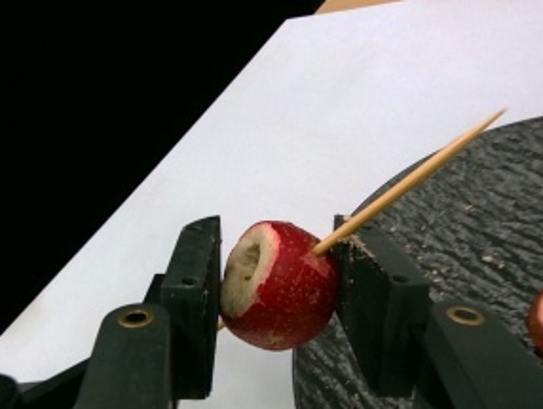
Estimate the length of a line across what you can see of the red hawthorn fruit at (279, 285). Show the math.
True size ≈ 2.6 cm
Opposite edges: (225, 276), (334, 296)
Size in the image = √((334 - 225)² + (296 - 276)²) = 111 px
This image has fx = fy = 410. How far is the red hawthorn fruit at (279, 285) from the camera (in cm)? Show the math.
Distance from the camera = focal length · true size / size in the image = 410 · 2.6 / 111 = 9.6 cm
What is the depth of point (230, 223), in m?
0.334
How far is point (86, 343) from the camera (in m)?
0.351
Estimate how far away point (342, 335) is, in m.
0.196
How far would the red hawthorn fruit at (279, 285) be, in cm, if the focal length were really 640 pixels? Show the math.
Distance from the camera = focal length · true size / size in the image = 640 · 2.6 / 111 = 15.0 cm
